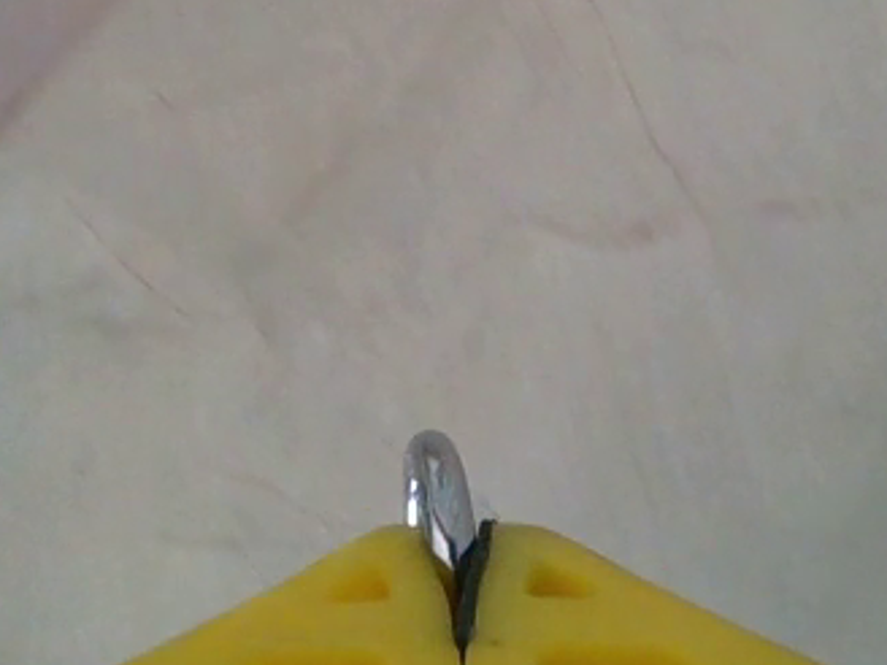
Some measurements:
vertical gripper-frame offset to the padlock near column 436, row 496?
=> up: 6 millimeters
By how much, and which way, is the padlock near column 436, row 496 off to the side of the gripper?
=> left: 2 millimeters
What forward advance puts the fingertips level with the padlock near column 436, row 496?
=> around 5 millimeters
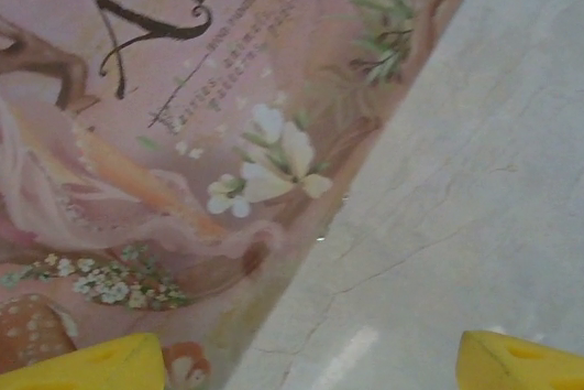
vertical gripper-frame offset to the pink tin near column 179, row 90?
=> up: 45 millimeters
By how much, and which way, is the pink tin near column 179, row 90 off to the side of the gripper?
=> left: 36 millimeters
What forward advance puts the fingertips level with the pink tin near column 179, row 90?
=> around 52 millimeters
